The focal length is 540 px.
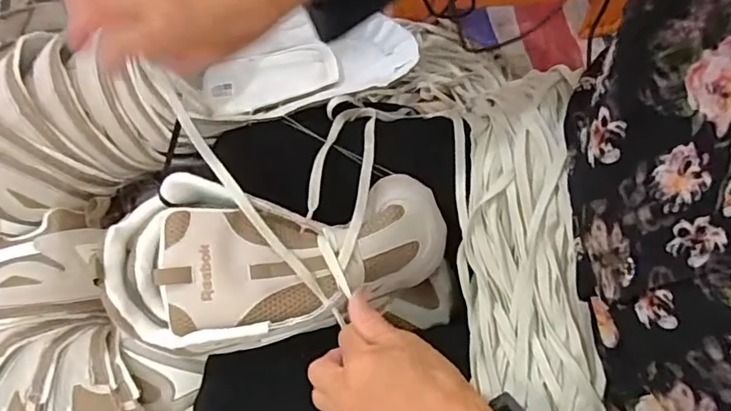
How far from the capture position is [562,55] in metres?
0.84

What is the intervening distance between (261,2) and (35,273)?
1.030 ft

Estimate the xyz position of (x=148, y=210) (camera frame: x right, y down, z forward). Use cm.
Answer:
(-16.9, 0.4, 41.5)

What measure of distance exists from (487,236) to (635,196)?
16.7cm

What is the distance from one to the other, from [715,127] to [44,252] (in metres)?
0.49

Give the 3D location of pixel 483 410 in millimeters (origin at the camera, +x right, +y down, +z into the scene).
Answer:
(68, 119, 311)

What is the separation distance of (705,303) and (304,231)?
0.864ft

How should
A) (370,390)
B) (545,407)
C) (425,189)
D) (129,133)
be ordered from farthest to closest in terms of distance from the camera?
(129,133)
(425,189)
(545,407)
(370,390)

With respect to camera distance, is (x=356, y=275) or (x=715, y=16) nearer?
(x=715, y=16)

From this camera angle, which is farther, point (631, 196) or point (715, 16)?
point (631, 196)

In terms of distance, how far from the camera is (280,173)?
1.632 ft

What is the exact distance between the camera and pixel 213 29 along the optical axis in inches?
13.03

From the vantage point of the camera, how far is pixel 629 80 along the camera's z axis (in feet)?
0.86

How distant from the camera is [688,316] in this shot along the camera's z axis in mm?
239

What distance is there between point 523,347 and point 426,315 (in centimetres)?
11.3

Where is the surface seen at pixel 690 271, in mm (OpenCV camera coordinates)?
(140, 29, 231)

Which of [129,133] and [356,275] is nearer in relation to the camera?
[356,275]

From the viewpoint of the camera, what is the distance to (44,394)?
1.410ft

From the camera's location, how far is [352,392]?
331 mm

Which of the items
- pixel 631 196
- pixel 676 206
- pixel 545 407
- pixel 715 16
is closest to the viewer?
pixel 715 16

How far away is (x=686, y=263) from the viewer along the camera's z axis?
0.23 m

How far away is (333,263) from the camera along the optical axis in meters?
0.39

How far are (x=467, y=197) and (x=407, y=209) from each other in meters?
0.06
